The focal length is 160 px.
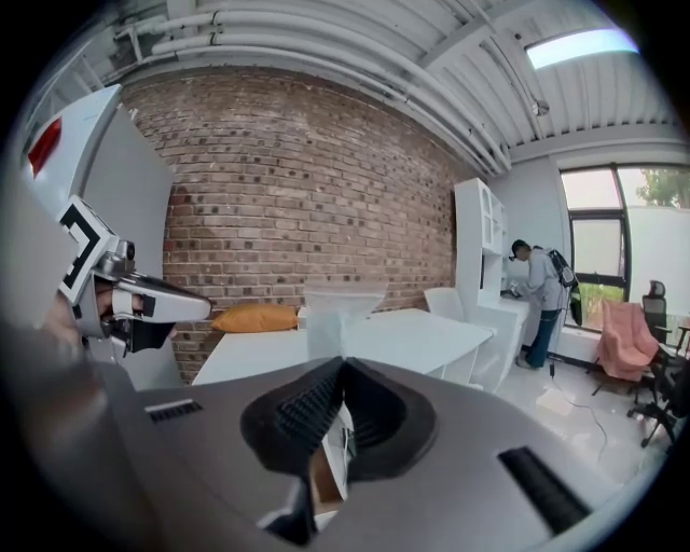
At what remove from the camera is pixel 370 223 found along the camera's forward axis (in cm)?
101.9

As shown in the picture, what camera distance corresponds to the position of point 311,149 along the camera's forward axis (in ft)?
2.657

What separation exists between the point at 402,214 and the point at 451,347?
0.943 metres

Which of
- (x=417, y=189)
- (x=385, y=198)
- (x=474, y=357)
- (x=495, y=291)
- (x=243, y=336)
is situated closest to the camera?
(x=243, y=336)

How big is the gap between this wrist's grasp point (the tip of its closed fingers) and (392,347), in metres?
0.580

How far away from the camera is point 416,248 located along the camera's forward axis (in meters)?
1.216

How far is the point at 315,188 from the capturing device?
848mm

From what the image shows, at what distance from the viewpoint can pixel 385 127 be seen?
102.1 centimetres

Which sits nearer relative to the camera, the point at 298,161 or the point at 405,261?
the point at 298,161

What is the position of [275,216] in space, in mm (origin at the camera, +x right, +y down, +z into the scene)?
(-373, -320, 775)

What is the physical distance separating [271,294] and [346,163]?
3.001 feet

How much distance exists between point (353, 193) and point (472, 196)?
1147 mm

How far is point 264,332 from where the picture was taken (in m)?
0.667

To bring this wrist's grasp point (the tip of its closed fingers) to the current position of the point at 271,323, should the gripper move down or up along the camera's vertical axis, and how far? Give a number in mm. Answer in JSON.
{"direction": "down", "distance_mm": 147}

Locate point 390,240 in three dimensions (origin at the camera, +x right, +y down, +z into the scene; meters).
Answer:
(0.302, -0.257, 1.098)

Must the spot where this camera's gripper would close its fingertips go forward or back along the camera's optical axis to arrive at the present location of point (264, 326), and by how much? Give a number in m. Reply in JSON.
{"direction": "forward", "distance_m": 0.541}

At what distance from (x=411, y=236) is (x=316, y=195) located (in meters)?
0.756

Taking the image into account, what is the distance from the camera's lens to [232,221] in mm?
687

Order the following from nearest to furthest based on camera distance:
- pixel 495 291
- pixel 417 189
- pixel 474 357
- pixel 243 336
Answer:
pixel 243 336 < pixel 474 357 < pixel 417 189 < pixel 495 291

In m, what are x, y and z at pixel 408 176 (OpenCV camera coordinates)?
(0.485, -0.814, 1.137)

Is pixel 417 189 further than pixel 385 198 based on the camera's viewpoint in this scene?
Yes

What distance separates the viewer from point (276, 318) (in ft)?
2.156

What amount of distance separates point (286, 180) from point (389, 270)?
0.855 metres

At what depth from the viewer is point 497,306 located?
3.585 ft

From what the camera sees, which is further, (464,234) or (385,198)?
(464,234)

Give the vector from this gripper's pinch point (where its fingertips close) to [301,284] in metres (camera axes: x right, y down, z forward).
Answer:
(-0.244, -0.019, 0.758)

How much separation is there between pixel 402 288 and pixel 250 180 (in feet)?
3.899
